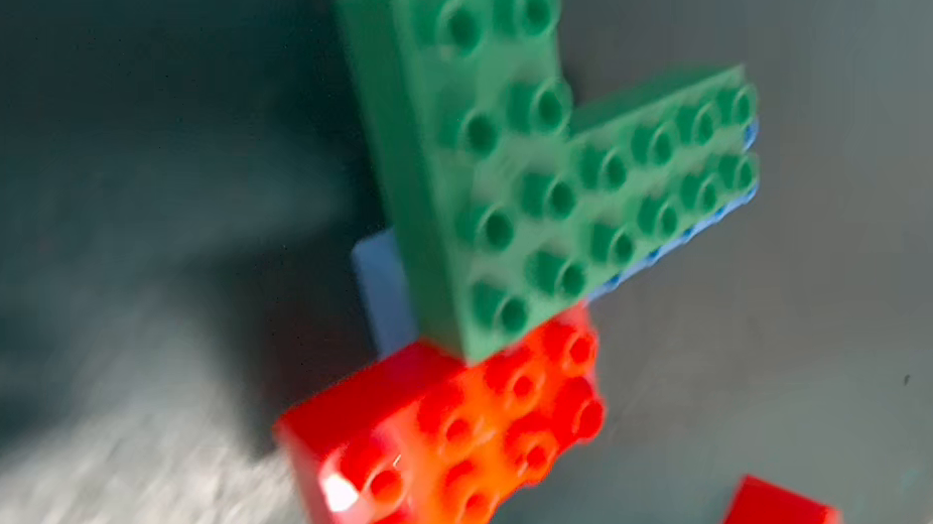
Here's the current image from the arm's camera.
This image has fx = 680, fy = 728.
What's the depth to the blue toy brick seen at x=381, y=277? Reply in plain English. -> Roughly 0.145 metres.
